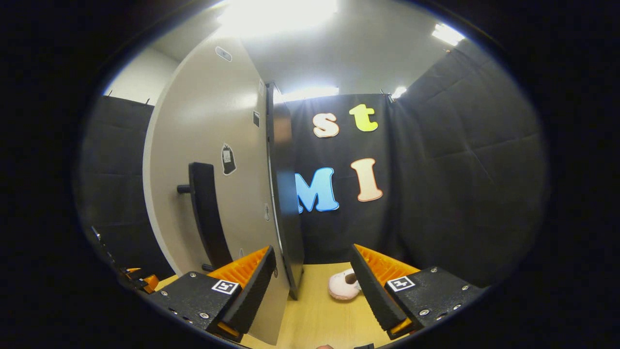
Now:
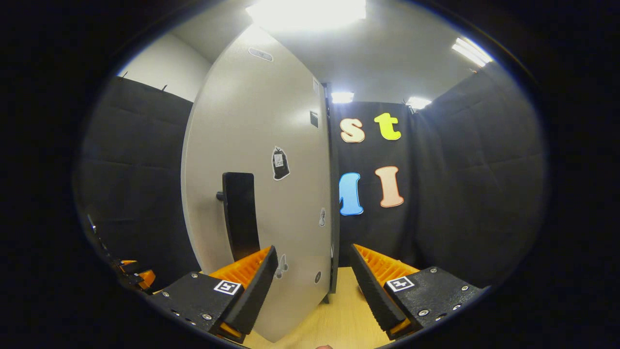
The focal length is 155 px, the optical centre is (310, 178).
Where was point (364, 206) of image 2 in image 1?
[339, 201]
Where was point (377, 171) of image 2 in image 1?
[352, 165]
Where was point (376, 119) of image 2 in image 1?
[351, 111]
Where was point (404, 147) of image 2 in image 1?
[382, 138]
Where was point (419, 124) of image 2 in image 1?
[397, 113]
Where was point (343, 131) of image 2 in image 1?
[315, 126]
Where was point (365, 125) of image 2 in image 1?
[340, 119]
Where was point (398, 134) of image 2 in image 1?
[374, 124]
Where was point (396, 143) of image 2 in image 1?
[373, 134]
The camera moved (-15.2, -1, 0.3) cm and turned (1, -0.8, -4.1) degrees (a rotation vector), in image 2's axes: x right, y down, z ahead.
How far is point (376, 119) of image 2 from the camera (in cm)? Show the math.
Same point in image 1: (351, 111)
Lens distortion: too large to triangulate
Estimated depth ≈ 105.9 cm
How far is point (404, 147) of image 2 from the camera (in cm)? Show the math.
Same point in image 1: (382, 138)
Lens distortion: too large to triangulate
Estimated depth ≈ 96.7 cm
